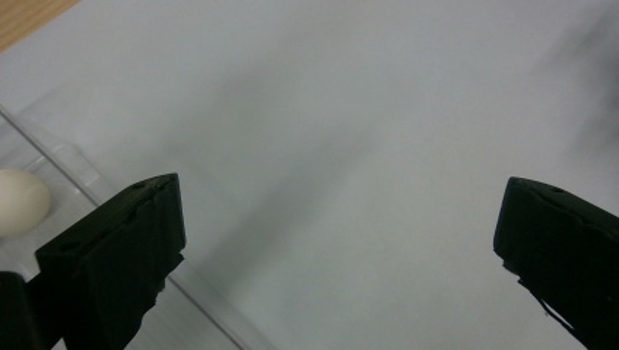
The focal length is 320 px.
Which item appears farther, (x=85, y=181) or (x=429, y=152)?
(x=429, y=152)

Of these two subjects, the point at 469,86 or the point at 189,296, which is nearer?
the point at 189,296

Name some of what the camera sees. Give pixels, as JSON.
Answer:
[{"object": "transparent wall", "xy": [66, 165]}]

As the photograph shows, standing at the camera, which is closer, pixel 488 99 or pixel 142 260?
pixel 142 260

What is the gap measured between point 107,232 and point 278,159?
0.588 ft

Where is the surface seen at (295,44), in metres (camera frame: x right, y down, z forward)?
(-0.012, -0.108, 0.262)

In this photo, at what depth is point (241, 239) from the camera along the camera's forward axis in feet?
0.727

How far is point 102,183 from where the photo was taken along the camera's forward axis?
0.218m

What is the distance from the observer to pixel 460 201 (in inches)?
9.83

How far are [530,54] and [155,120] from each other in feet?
1.084

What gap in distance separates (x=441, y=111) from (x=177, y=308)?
0.250 m

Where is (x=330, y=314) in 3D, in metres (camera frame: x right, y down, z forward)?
(0.015, 0.096, 0.219)

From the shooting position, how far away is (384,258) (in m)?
0.232

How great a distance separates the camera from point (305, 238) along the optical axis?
22.8 centimetres

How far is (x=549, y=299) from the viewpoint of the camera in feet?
0.238

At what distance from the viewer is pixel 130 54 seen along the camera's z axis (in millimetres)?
241

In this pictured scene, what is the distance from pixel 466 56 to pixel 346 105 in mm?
124

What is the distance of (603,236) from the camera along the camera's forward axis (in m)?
0.061
